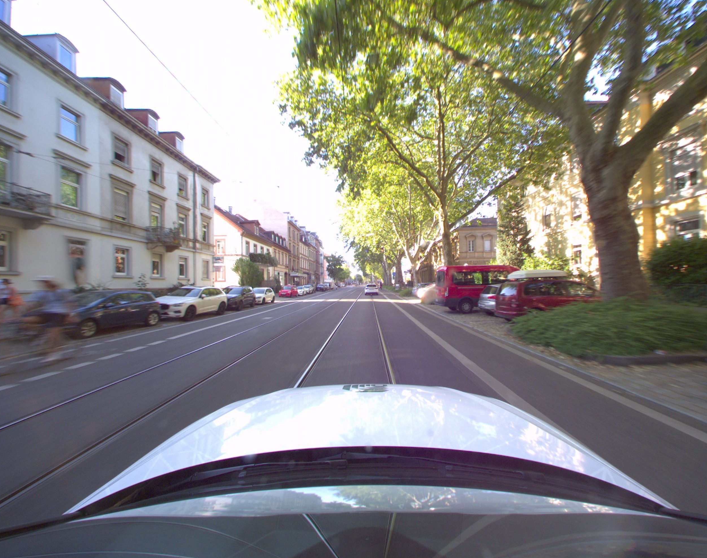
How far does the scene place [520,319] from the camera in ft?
25.6

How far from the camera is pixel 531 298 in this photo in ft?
30.4

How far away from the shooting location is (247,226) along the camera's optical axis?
39670 mm

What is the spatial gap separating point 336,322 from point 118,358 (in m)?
6.40

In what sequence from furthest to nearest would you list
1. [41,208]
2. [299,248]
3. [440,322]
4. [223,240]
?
[299,248], [223,240], [41,208], [440,322]

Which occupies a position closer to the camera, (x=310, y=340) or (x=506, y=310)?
(x=310, y=340)

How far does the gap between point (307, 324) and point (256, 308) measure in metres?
10.4

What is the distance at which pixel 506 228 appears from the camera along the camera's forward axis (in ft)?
79.9

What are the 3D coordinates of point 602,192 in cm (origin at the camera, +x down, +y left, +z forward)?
(-212, -617, 657)

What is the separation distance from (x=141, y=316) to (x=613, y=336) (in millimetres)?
14609

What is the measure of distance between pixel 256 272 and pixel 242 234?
5.14m

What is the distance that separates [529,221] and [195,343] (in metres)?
30.6

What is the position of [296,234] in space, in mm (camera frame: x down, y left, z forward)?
(-10304, 13264, 64638)

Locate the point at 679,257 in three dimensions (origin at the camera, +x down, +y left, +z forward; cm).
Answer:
(-89, -1354, 1089)

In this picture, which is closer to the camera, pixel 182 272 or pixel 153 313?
pixel 153 313

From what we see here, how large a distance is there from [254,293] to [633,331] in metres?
21.2

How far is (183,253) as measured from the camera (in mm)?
23482

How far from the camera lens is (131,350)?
23.1 feet

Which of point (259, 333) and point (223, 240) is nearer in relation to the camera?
point (259, 333)

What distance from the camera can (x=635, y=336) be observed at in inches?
212

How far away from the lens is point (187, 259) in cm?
2418

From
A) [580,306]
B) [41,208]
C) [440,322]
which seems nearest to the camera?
[580,306]

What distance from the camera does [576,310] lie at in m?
6.75
